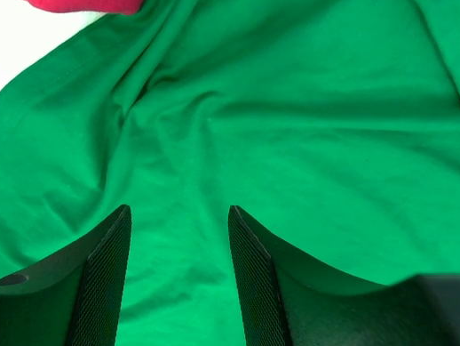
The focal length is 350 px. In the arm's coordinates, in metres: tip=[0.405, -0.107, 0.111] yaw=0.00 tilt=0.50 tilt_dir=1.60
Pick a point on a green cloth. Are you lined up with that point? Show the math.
Green cloth: at (293, 90)
Spot straight below the gripper: (182, 146)
Gap right in the picture ~ 0.071 m
Gap up in the picture ~ 0.039 m
Picture right, in the arm's axes = (cos(yaw), sin(yaw)) = (cos(0.00), sin(0.00)) = (1.000, 0.000)
Picture up, in the arm's axes = (-sin(yaw), cos(yaw)) = (0.000, 1.000)
Move = gap right * picture right + gap up * picture up = 0.071 * (1.000, 0.000) + 0.039 * (0.000, 1.000) = (0.071, 0.039) m
Goal = tip + move = (0.405, -0.107) + (0.071, 0.039) = (0.476, -0.068) m
Distance to move = sqrt(0.071**2 + 0.039**2) = 0.081 m
Lined up (within 0.02 m)? 0.081 >= 0.02, so no
